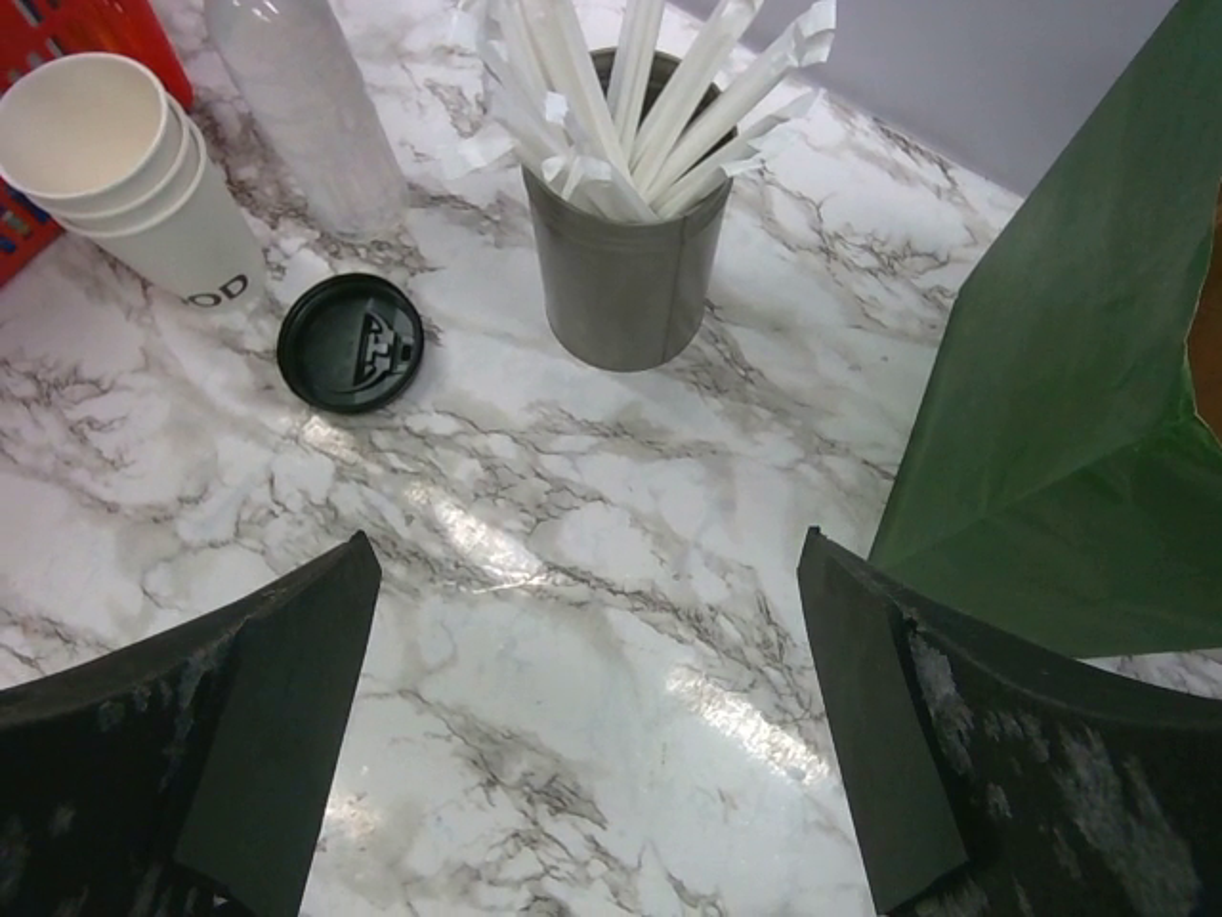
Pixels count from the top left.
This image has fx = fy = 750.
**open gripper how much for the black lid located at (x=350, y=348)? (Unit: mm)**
92mm

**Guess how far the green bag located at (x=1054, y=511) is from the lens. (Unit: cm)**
25.5cm

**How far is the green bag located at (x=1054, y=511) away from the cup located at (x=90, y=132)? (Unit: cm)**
51.3cm

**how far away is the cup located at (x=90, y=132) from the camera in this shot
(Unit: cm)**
41.4cm

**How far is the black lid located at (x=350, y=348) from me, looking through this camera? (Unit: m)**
0.481m

